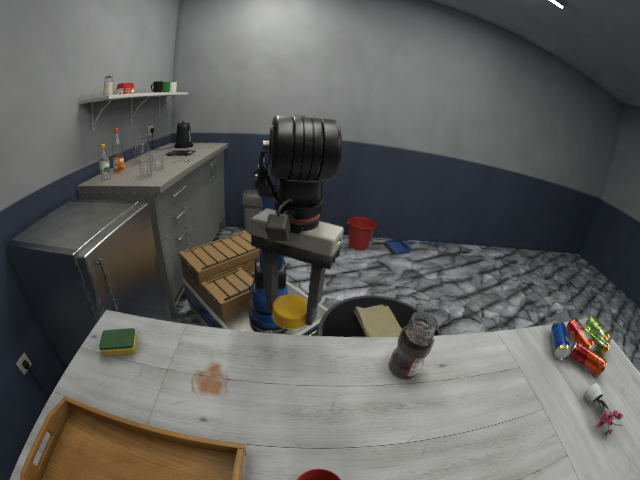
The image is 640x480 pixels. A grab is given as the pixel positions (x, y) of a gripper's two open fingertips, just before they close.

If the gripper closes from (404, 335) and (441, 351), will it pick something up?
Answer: No

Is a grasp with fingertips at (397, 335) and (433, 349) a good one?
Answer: No

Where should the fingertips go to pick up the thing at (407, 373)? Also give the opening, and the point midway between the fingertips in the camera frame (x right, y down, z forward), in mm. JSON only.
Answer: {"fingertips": [[402, 325], [436, 339]], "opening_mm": 83, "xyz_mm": [212, 198, 570]}

